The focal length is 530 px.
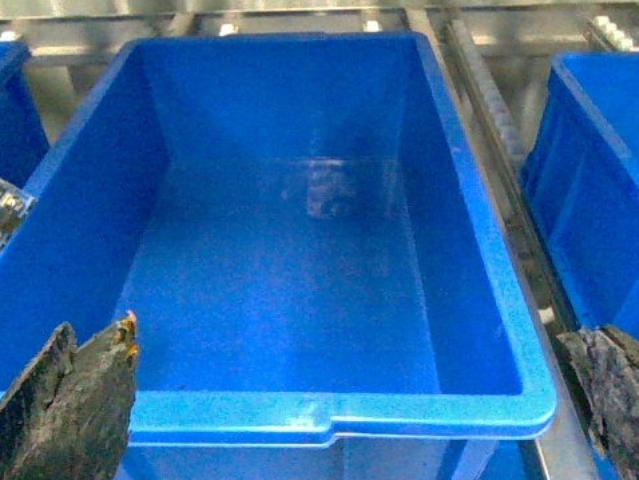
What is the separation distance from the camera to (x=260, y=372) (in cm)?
49.5

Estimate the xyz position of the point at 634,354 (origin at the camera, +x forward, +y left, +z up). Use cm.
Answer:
(8.8, -5.2, -1.9)

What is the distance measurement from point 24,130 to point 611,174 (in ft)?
2.193

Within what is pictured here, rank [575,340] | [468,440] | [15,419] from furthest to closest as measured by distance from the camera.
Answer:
[468,440]
[575,340]
[15,419]

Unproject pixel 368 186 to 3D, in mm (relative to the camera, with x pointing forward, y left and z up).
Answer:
(700, -64, 71)

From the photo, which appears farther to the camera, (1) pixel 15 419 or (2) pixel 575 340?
(2) pixel 575 340

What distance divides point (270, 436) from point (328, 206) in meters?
0.430

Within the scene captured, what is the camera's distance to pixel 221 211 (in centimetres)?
66.8

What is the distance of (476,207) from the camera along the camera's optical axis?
0.405 metres

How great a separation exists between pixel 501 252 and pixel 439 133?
7.29 inches

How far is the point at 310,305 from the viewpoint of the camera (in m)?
0.555

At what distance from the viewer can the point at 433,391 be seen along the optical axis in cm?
46.9

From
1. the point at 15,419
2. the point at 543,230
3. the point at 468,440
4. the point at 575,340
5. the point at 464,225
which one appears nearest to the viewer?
the point at 15,419

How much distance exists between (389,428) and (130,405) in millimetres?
198

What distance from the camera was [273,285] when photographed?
0.577 metres

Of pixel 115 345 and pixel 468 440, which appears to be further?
pixel 468 440

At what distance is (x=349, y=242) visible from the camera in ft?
2.046

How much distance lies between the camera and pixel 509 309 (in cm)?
32.8

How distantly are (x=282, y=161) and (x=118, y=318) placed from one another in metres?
0.320

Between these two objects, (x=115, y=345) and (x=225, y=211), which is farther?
(x=225, y=211)

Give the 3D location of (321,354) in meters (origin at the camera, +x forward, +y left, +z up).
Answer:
(0.507, -0.002, -0.108)

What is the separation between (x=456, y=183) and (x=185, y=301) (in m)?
0.302

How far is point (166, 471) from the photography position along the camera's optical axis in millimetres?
347
